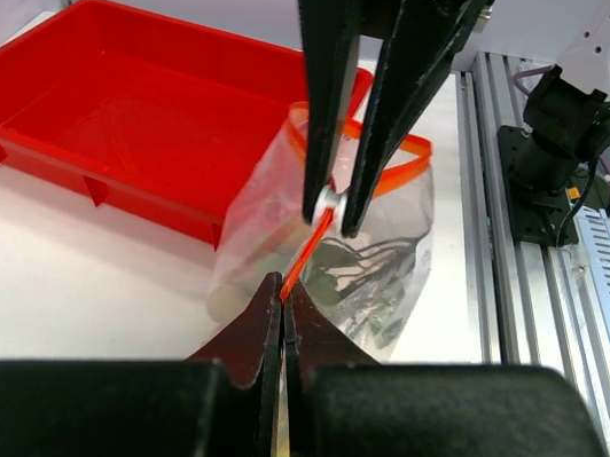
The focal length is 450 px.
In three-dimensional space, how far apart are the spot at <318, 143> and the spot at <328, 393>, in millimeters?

114 mm.

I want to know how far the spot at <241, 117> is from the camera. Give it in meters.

0.593 m.

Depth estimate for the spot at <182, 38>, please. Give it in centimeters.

60.7 cm.

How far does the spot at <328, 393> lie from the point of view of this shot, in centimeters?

3.5 cm.

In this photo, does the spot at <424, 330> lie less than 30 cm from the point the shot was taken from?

No.

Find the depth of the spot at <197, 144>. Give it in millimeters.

553 mm.

